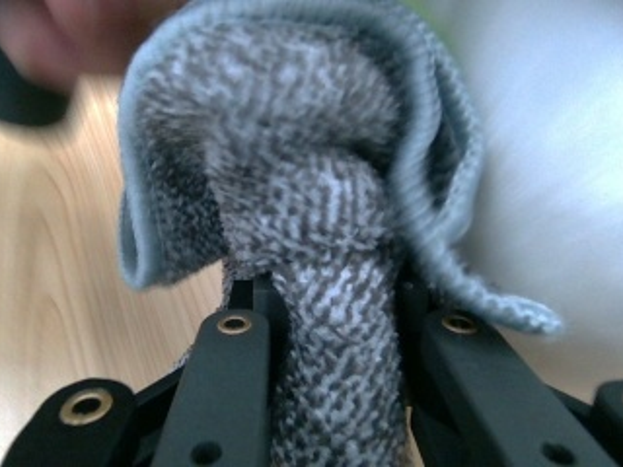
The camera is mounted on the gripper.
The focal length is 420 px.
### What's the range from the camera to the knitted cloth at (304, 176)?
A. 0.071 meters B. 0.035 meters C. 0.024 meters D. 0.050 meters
A. 0.071 meters

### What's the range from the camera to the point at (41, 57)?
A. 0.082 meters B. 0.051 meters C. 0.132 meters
A. 0.082 meters

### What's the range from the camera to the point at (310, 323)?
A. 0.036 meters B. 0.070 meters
B. 0.070 meters

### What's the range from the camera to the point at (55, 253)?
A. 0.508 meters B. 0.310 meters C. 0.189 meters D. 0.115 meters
C. 0.189 meters

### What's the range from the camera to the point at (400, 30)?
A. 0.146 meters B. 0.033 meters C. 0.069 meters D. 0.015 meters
C. 0.069 meters

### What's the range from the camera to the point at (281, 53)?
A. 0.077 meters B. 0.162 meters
A. 0.077 meters

